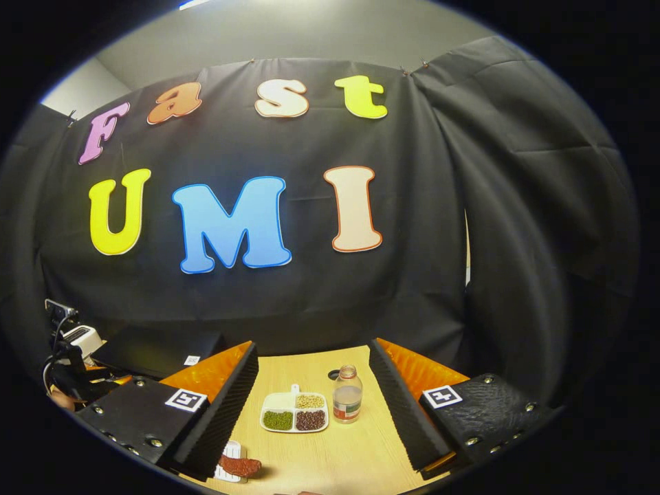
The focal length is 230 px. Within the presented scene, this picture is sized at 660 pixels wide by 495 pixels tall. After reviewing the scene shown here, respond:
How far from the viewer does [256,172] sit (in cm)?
59.4

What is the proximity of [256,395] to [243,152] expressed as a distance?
795 mm

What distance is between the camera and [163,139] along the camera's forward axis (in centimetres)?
49.4

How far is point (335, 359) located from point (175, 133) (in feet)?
3.26

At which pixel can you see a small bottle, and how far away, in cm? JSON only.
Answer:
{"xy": [347, 403], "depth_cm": 31.7}

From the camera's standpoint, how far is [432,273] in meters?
0.68

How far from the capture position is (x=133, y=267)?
19.64 inches

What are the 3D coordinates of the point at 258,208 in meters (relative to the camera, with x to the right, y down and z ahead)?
(-0.205, -0.128, 0.603)

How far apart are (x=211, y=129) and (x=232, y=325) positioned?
2.368ft

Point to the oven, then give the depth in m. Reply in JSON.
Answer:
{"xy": [157, 350], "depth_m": 0.347}

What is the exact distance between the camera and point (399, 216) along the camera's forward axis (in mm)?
698

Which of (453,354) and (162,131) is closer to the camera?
(162,131)

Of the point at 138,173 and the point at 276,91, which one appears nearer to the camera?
the point at 138,173

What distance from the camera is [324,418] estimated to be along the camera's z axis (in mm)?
354

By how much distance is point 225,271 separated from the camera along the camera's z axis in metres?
0.59

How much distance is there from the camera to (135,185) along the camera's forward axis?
480 millimetres

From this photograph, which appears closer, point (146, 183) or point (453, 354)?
point (146, 183)

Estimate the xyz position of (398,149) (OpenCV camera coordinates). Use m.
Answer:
(0.247, -0.389, 0.681)

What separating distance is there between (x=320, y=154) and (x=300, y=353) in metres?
0.74
